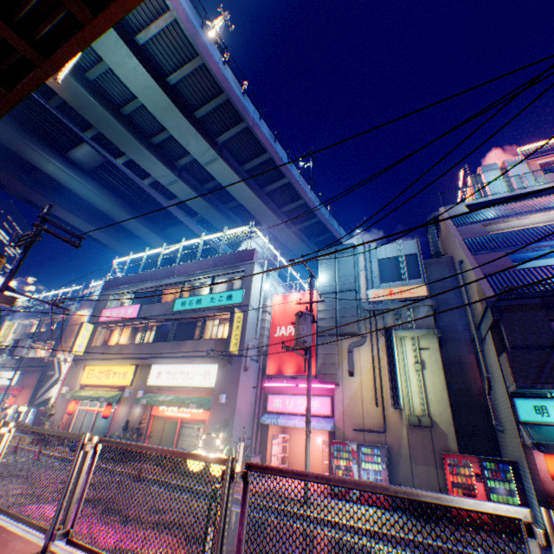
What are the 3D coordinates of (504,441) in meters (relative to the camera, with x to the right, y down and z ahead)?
(9.24, 6.67, 11.27)

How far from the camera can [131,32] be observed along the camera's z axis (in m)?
18.2

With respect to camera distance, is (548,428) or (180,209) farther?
(180,209)

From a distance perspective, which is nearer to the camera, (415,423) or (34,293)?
(415,423)

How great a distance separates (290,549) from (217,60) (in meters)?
27.2

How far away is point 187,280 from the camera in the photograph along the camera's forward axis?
2055 centimetres

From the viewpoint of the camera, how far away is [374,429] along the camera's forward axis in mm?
12469

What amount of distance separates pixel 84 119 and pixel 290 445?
30.8 meters

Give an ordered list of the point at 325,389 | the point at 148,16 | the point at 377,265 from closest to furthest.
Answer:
the point at 325,389 < the point at 377,265 < the point at 148,16

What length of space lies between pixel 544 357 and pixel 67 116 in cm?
3526

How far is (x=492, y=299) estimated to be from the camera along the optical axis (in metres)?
10.3

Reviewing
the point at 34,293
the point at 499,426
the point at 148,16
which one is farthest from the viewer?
the point at 34,293

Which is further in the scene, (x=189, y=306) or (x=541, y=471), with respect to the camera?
(x=189, y=306)

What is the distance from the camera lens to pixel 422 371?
12.8 m

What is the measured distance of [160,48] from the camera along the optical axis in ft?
62.7

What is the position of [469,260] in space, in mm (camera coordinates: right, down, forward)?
(8892, -739, 12789)

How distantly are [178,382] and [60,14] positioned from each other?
53.0ft

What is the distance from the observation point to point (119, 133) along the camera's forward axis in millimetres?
23359

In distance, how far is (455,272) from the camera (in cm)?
1645

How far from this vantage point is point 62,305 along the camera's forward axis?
107 ft

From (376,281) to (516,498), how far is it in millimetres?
9778

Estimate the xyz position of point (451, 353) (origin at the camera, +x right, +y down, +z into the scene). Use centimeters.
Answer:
(931, 409, 1478)

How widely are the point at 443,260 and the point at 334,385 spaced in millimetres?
10243
